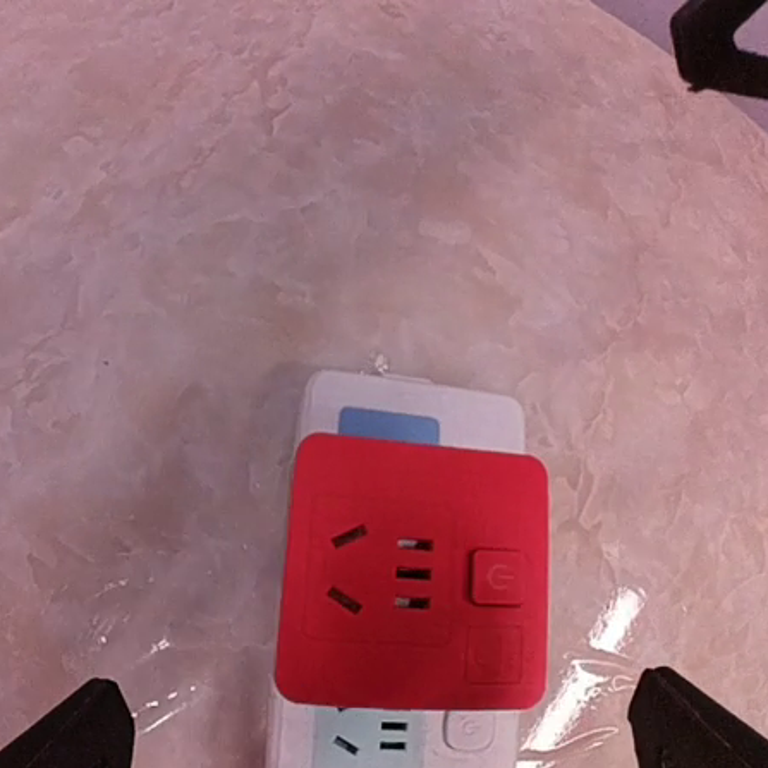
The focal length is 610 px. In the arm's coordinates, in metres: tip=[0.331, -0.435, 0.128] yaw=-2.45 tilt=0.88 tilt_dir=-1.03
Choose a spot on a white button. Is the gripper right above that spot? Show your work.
White button: at (469, 731)
Where the gripper would land: (358, 705)
Offset right in the picture ≈ 0.044 m
Offset up in the picture ≈ -0.014 m
Picture right, in the arm's axes = (cos(yaw), sin(yaw)) = (cos(-2.45), sin(-2.45)) = (-0.770, -0.638)
Picture up, in the arm's axes = (-sin(yaw), cos(yaw)) = (0.638, -0.770)
Move = offset right × picture right + offset up × picture up = 0.044 × (-0.770, -0.638) + (-0.014) × (0.638, -0.770) = (-0.043, -0.017) m
New position = tip + move = (0.331, -0.435) + (-0.043, -0.017) = (0.288, -0.452) m
Distance to move = √((-0.043)² + (-0.017)²) = 0.046 m
Lined up (within 0.02 m)? 0.046 ≥ 0.02, so no
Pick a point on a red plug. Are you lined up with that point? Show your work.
Red plug: at (416, 585)
Where the gripper would land: (358, 705)
Offset right in the picture ≈ 0.013 m
Offset up in the picture ≈ 0.025 m
Picture right, in the arm's axes = (cos(yaw), sin(yaw)) = (cos(-2.45), sin(-2.45)) = (-0.770, -0.638)
Picture up, in the arm's axes = (-sin(yaw), cos(yaw)) = (0.638, -0.770)
Move = offset right × picture right + offset up × picture up = 0.013 × (-0.770, -0.638) + 0.025 × (0.638, -0.770) = (0.006, -0.028) m
New position = tip + move = (0.331, -0.435) + (0.006, -0.028) = (0.337, -0.463) m
Distance to move = √(0.006² + (-0.028)²) = 0.029 m
Lined up (within 0.02 m)? 0.029 ≥ 0.02, so no
